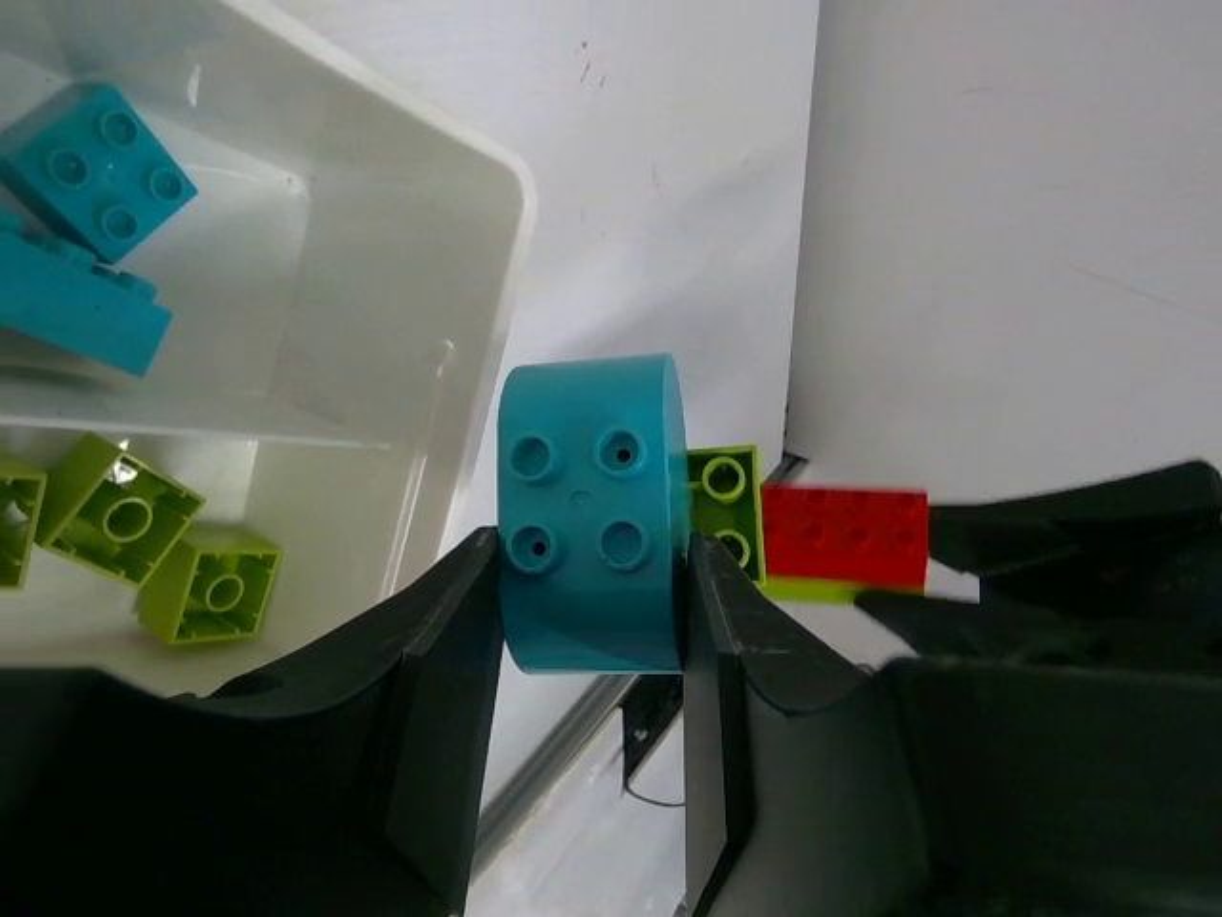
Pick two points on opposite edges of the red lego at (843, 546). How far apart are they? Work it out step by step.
Real size ≈ 3.4 cm
Edges: (842, 579), (846, 489)
Size in the image = √((846 - 842)² + (579 - 489)²) = 90 px
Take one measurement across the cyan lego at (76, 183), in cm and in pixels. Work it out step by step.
Real size ≈ 3.5 cm
Edges: (36, 217), (146, 125)
Size in the image = √((146 - 36)² + (217 - 125)²) = 143 px
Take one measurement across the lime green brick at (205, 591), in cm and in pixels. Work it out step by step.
Real size ≈ 3.8 cm
Edges: (190, 643), (225, 528)
Size in the image = √((225 - 190)² + (643 - 528)²) = 120 px
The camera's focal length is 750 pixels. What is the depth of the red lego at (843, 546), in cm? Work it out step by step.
Depth = focal length · real size / size in the image = 750 · 3.4 / 90 = 28.3 cm
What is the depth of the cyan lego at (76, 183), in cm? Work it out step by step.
Depth = focal length · real size / size in the image = 750 · 3.5 / 143 = 18.4 cm
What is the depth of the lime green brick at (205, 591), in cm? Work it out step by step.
Depth = focal length · real size / size in the image = 750 · 3.8 / 120 = 23.8 cm
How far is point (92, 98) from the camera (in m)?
0.18
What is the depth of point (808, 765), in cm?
4.7
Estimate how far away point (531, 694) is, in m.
0.48
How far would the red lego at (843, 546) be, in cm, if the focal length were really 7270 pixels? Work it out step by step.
Depth = focal length · real size / size in the image = 7270 · 3.4 / 90 = 274.6 cm
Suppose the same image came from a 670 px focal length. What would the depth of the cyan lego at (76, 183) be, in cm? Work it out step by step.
Depth = focal length · real size / size in the image = 670 · 3.5 / 143 = 16.4 cm
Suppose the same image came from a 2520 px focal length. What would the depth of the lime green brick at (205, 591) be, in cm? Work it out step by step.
Depth = focal length · real size / size in the image = 2520 · 3.8 / 120 = 79.8 cm
